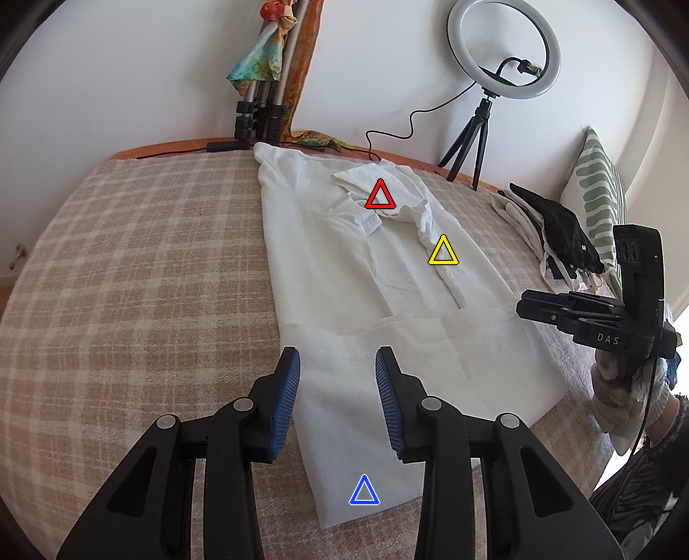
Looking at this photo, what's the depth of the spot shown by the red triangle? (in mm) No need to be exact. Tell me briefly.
That's 314 millimetres.
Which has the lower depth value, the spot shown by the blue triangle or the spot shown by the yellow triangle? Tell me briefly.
It's the spot shown by the blue triangle.
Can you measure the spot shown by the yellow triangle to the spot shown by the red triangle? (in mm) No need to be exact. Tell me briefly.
I'd say 107 millimetres.
